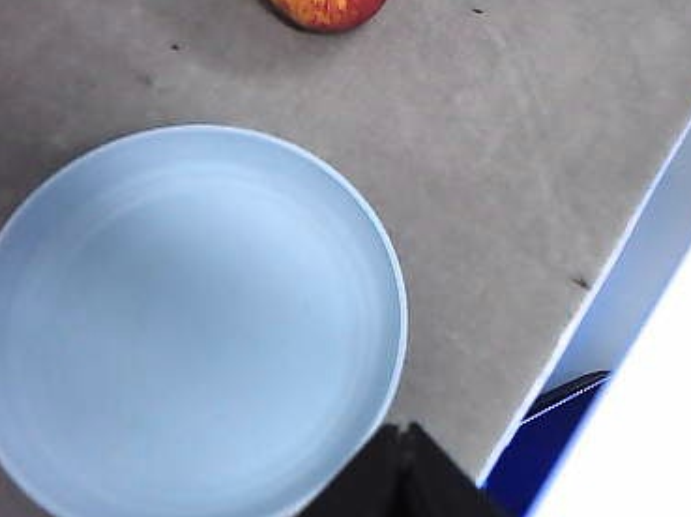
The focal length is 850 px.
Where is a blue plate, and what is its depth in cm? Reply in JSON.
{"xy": [188, 317], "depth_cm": 41.1}
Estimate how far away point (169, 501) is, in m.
0.382
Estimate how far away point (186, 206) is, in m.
0.427
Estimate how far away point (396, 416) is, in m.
0.404
